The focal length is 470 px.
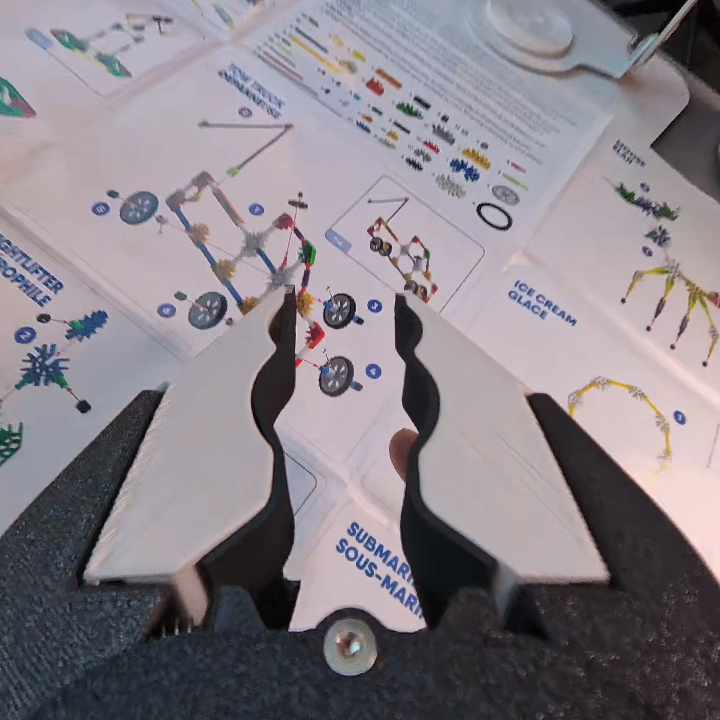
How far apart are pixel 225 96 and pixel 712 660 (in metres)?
0.268

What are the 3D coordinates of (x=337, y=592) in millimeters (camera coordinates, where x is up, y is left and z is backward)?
(-79, 8, -164)

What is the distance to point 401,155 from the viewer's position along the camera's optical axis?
24.5 centimetres

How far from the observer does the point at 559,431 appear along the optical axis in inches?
3.44

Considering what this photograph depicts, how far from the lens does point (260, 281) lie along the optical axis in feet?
0.656

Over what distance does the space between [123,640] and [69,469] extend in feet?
0.109

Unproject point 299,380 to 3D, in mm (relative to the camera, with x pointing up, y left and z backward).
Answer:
(-7, 25, -188)

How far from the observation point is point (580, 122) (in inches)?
11.47

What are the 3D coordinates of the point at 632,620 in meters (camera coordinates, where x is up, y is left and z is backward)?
(-0.032, -0.034, -0.060)

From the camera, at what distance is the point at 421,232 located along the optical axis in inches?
9.10

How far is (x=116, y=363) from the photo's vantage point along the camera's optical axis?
0.173 metres

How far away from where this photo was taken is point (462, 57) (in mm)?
287

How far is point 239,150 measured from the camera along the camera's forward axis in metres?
0.222

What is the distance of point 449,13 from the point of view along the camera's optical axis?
0.988 feet
